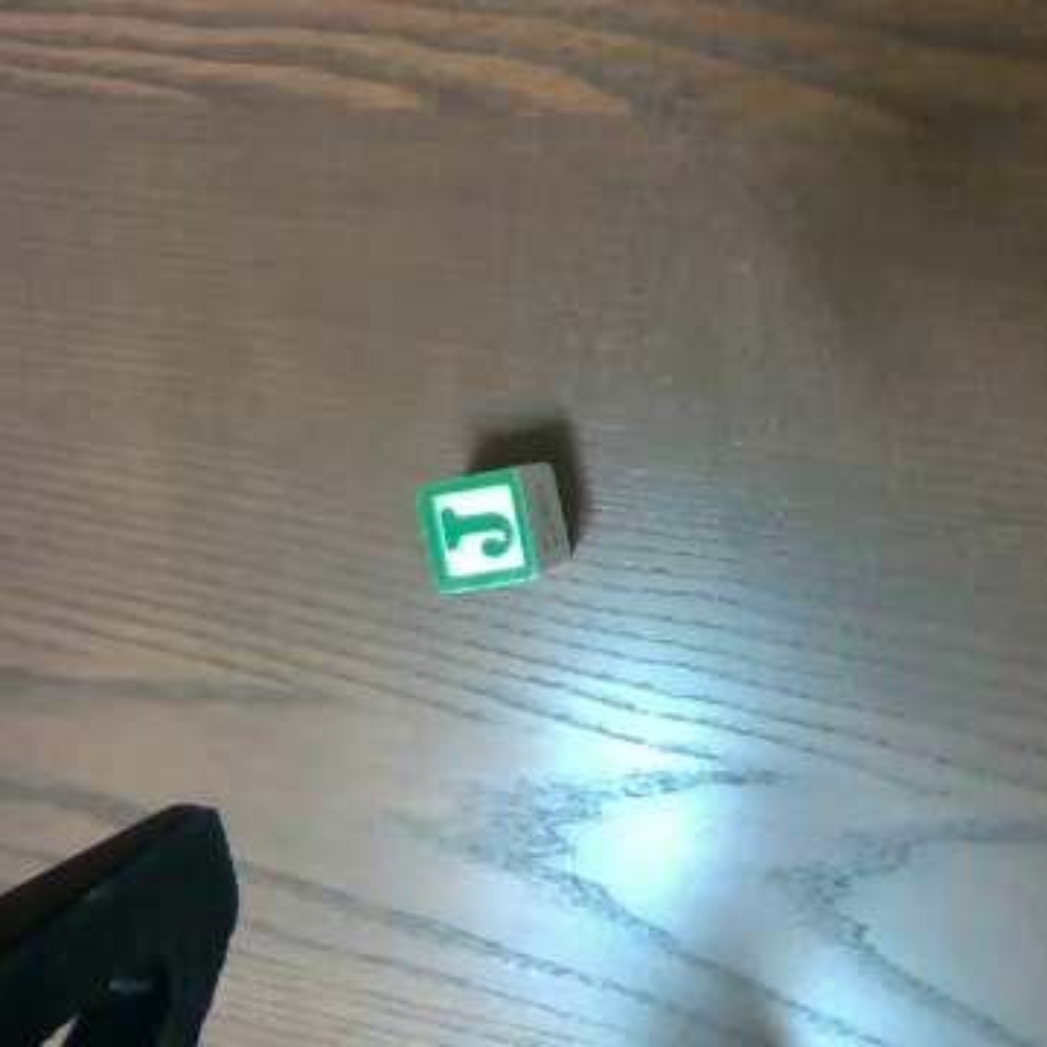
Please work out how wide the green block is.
I'd say 0.037 m.
